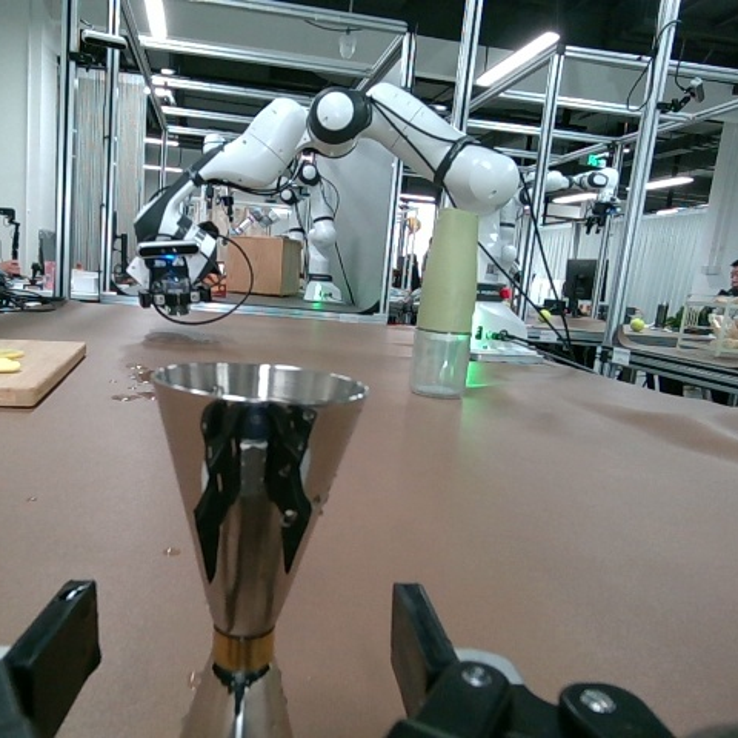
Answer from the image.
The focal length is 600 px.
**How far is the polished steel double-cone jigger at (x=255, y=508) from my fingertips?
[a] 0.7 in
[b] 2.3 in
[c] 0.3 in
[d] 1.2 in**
b

